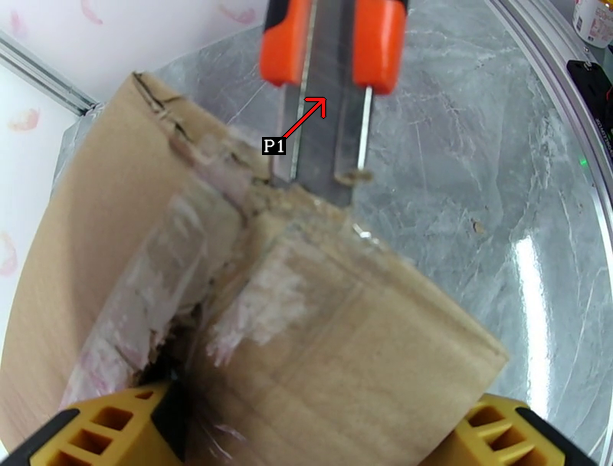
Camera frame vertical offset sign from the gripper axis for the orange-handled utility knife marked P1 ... up
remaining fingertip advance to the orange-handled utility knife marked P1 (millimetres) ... 9
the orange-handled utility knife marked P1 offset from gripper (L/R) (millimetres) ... right: 3
